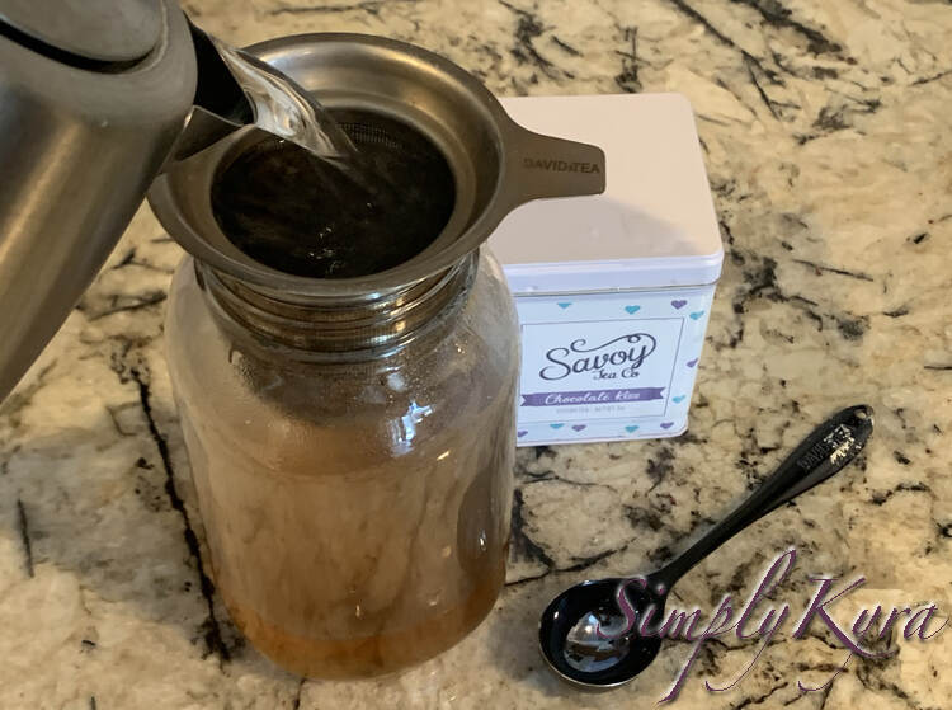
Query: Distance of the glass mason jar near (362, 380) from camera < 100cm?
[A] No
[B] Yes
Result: [B]
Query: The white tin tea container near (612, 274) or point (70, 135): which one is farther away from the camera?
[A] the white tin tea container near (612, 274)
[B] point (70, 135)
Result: [A]
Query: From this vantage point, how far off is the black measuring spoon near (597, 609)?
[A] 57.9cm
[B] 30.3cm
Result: [A]
